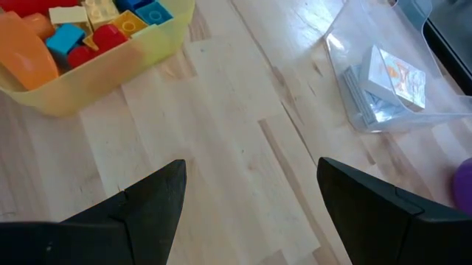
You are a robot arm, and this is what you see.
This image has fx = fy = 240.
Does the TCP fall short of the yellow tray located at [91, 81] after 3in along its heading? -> Yes
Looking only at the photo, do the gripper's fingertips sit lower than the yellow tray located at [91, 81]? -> Yes
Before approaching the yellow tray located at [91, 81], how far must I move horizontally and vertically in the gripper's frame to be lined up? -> Left by 13.8cm, up by 2.3cm
